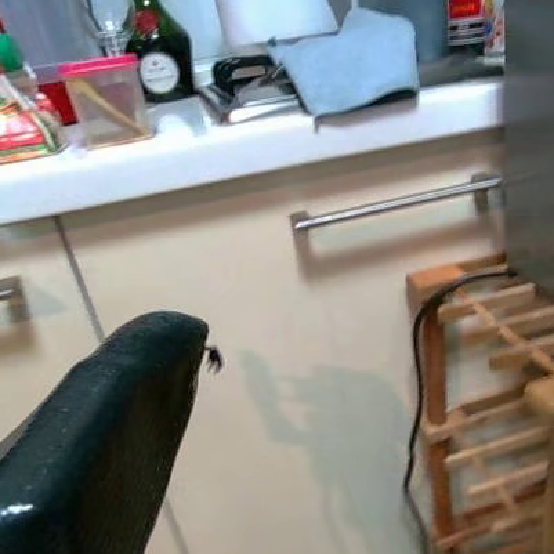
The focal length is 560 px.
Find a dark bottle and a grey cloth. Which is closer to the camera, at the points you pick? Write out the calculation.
Dark bottle: pixel (158, 50), depth ≈ 80.3 cm
Grey cloth: pixel (343, 58), depth ≈ 49.3 cm
Comparison: 49.3 < 80.3
Answer: grey cloth
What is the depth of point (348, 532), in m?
0.68
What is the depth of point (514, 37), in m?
0.43
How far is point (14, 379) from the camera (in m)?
0.49
